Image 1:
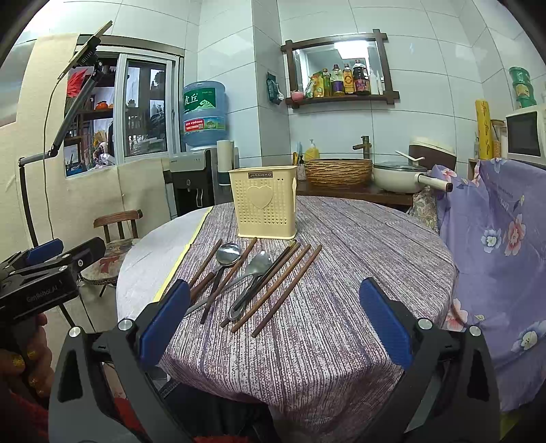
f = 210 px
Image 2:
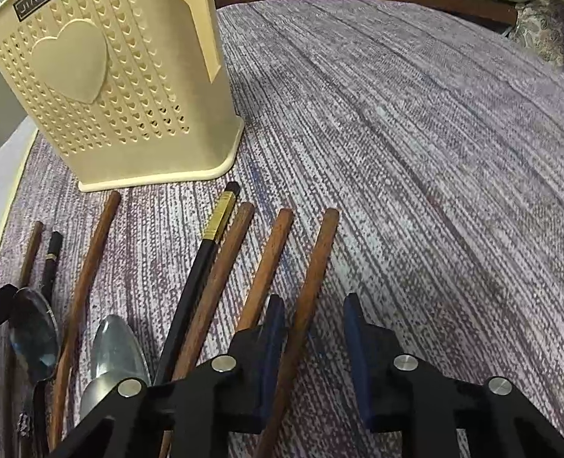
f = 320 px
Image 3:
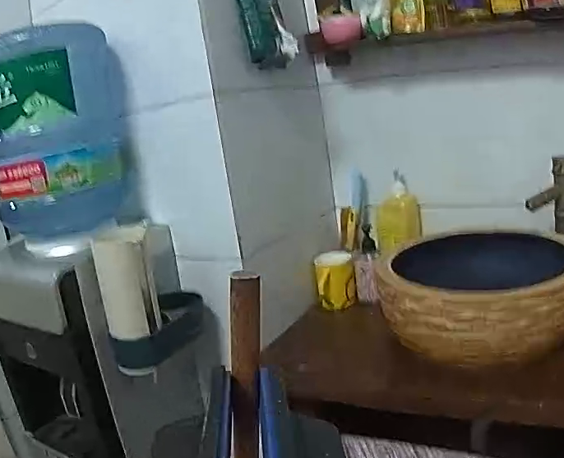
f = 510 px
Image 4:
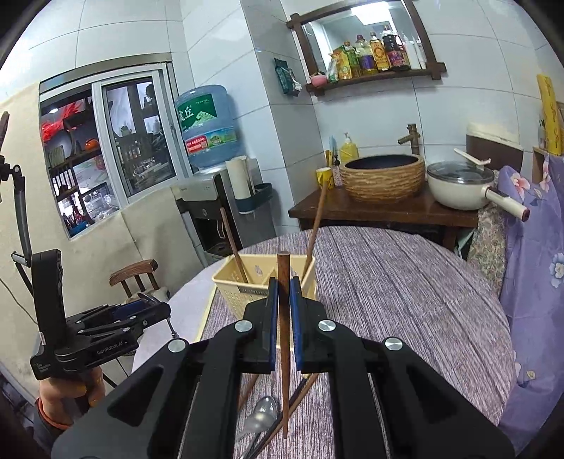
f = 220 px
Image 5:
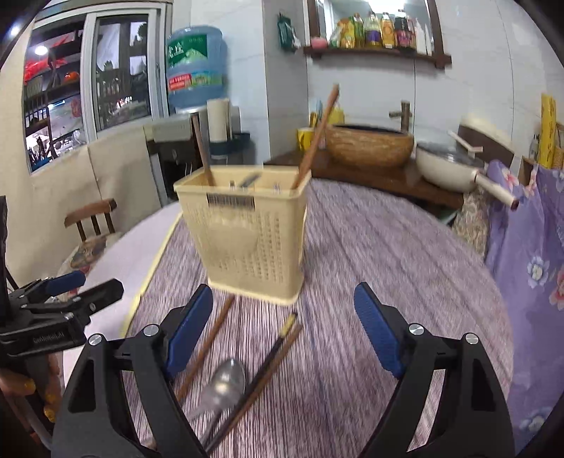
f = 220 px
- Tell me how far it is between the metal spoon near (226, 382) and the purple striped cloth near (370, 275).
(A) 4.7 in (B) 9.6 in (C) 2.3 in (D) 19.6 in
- (B) 9.6 in
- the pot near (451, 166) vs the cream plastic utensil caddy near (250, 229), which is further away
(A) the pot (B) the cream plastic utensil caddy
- (A) the pot
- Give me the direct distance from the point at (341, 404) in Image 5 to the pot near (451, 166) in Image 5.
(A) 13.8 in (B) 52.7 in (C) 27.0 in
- (C) 27.0 in
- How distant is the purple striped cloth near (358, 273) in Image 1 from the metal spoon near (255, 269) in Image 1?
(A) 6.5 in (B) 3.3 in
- (A) 6.5 in
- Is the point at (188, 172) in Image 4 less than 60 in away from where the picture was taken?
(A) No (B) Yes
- (B) Yes
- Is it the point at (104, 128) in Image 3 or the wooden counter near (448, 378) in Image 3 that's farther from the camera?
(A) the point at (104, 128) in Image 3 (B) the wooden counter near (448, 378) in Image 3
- (A) the point at (104, 128) in Image 3
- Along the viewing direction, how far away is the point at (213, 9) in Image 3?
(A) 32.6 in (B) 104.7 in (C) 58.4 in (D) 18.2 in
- (A) 32.6 in
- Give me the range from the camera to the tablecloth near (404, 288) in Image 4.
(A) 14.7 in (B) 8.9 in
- (A) 14.7 in
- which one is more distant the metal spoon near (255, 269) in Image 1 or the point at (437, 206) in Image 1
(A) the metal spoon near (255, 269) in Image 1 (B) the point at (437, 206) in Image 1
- (B) the point at (437, 206) in Image 1
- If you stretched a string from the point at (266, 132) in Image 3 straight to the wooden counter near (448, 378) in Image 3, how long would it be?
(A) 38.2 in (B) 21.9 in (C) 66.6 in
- (B) 21.9 in
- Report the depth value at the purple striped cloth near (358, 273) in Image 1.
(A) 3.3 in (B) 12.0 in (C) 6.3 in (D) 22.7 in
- (B) 12.0 in
